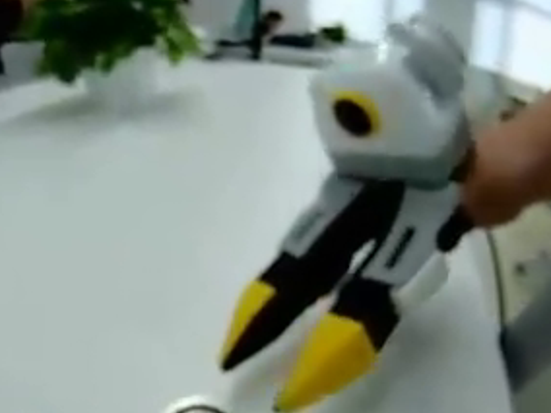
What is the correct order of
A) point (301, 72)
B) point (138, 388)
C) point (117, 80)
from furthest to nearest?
1. point (301, 72)
2. point (117, 80)
3. point (138, 388)

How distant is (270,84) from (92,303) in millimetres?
1057

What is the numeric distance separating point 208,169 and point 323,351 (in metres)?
0.36

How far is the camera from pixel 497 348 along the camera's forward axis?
0.26 meters

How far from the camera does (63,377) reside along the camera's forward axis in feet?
0.61

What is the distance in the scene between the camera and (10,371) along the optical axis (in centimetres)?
18.1

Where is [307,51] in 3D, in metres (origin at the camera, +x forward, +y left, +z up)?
(3.359, -0.317, 1.319)

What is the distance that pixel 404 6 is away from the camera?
4.41 meters

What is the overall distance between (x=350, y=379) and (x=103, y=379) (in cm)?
12.9

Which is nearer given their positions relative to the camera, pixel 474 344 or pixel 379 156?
pixel 379 156

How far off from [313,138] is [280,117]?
0.459 ft

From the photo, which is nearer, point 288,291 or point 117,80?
point 288,291

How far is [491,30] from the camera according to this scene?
4262 millimetres

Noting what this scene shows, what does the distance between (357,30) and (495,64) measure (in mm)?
1779

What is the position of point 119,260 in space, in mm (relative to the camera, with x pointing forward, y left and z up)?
(297, 119, -41)

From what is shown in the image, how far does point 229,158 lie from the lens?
0.54 metres

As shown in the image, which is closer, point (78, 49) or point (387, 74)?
point (387, 74)

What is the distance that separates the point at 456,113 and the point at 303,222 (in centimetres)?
10.5

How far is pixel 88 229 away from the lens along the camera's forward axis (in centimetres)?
33.3

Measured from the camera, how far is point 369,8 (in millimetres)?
4503

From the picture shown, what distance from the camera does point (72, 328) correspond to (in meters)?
0.22

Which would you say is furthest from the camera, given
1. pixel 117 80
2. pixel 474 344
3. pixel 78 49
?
pixel 117 80

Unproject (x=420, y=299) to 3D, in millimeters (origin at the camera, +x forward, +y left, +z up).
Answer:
(175, -66, -39)
